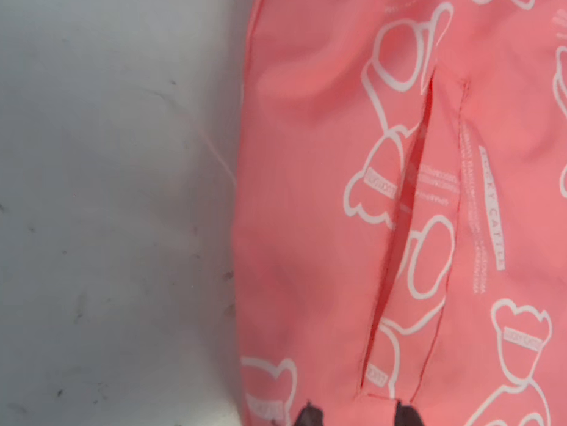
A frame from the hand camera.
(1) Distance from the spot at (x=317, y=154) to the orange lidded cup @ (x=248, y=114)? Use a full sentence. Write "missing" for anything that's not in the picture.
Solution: missing
(2) Taking depth into account, what's the distance between the spot at (x=505, y=261) and the spot at (x=385, y=167)? Use a full sentence.
Solution: A straight line from the spot at (x=505, y=261) to the spot at (x=385, y=167) would be 2.4 inches long.
(3) In this picture, how far from the camera is the pocket slit @ (x=412, y=228)? Use a full sentence. Write "missing" for anything that's not in the picture.
Solution: From where the picture was taken, the pocket slit @ (x=412, y=228) is about 4.9 inches away.
